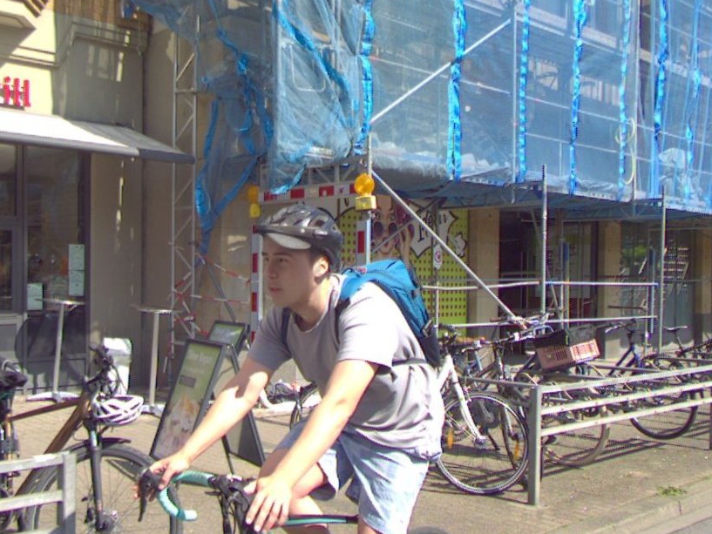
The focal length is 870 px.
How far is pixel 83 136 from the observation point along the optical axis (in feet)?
29.1

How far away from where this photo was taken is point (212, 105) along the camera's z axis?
31.9 feet

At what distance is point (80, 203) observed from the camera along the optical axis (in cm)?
1023

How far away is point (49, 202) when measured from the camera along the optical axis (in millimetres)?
11648

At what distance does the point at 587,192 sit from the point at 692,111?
3109mm

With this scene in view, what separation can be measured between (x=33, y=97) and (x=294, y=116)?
3.56 m

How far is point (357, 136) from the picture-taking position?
8.73m

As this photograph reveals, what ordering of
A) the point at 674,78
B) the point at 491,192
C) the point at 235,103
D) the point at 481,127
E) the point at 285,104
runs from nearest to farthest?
the point at 285,104, the point at 235,103, the point at 481,127, the point at 491,192, the point at 674,78

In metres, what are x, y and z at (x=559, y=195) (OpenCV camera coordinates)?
(2.61, -0.90, 12.02)

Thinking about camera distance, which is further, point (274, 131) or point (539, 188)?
point (539, 188)

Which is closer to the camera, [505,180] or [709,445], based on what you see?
[709,445]

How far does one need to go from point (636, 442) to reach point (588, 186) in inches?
180

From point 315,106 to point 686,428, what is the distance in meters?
4.33

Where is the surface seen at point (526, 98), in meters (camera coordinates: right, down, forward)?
(1.99, -1.94, 10.98)

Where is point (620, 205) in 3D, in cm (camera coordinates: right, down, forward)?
(378, -86, 1360)

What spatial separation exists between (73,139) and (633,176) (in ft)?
26.4

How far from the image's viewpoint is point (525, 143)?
36.1ft

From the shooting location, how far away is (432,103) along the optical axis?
962cm

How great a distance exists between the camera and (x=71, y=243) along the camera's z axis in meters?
10.0

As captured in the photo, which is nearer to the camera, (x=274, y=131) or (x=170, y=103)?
(x=274, y=131)

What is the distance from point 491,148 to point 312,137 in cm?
302

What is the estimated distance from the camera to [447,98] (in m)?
9.82

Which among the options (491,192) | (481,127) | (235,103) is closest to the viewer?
(235,103)
